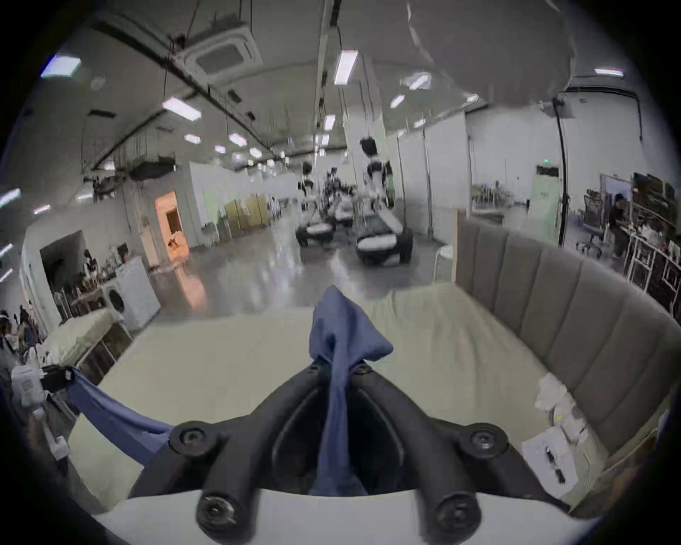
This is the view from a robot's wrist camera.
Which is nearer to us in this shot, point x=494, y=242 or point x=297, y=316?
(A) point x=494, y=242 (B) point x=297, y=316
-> A
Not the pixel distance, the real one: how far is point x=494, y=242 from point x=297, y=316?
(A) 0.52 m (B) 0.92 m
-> B
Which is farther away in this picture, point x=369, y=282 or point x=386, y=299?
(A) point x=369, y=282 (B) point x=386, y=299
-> A
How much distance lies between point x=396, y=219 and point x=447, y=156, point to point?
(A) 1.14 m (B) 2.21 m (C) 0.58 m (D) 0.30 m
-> A
